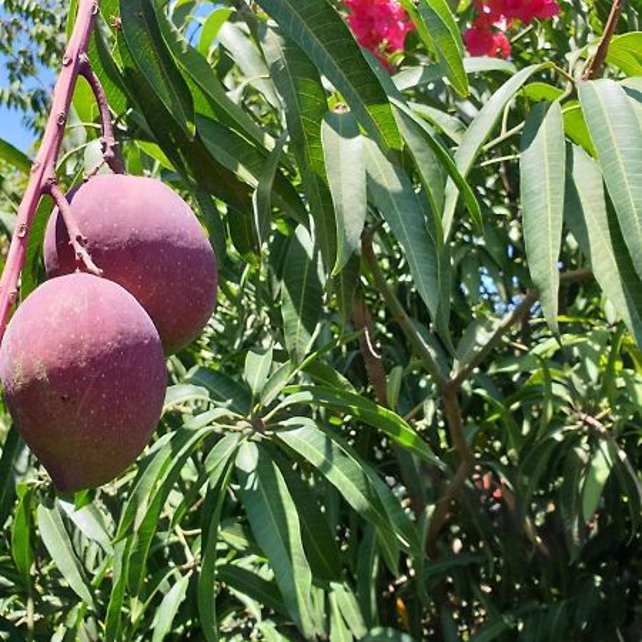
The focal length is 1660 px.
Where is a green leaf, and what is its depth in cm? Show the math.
Position in the image: (306, 129)
Edges: (274, 29), (334, 263)
Apparent size = √((334 - 274)² + (263 - 29)²) = 242 px
Physical size ≈ 16.0 cm
Distance from the camera = focal length × physical size / apparent size = 1660 × 16.0 / 242 = 109.8 cm
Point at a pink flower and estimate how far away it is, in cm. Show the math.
Position in the image: (487, 42)
Edges: (464, 34), (510, 50)
Apparent size = √((510 - 464)² + (50 - 34)²) = 49 px
Physical size ≈ 5.3 cm
Distance from the camera = focal length × physical size / apparent size = 1660 × 5.3 / 49 = 179.6 cm
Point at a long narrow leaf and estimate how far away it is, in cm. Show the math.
Position in the image: (542, 203)
Edges: (542, 106), (551, 328)
Apparent size = √((551 - 542)² + (328 - 106)²) = 222 px
Physical size ≈ 16.6 cm
Distance from the camera = focal length × physical size / apparent size = 1660 × 16.6 / 222 = 124.1 cm
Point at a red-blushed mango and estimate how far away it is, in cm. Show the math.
Position in the image: (143, 250)
Edges: (77, 190), (210, 313)
Apparent size = √((210 - 77)² + (313 - 190)²) = 181 px
Physical size ≈ 11.0 cm
Distance from the camera = focal length × physical size / apparent size = 1660 × 11.0 / 181 = 100.9 cm
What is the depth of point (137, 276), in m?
1.00
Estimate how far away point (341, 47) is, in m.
1.05
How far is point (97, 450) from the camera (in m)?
0.95
